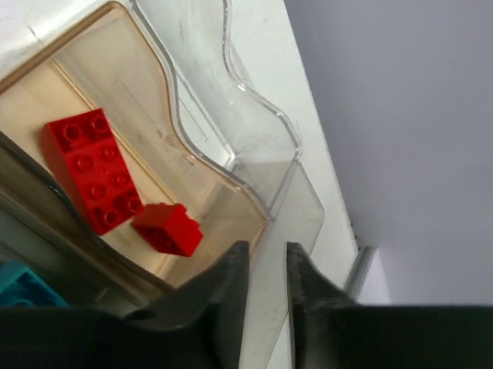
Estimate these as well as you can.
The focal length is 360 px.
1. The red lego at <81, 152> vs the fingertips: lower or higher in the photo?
Higher.
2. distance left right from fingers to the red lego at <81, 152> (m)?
0.098 meters left.
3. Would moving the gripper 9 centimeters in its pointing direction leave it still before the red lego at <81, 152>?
No.
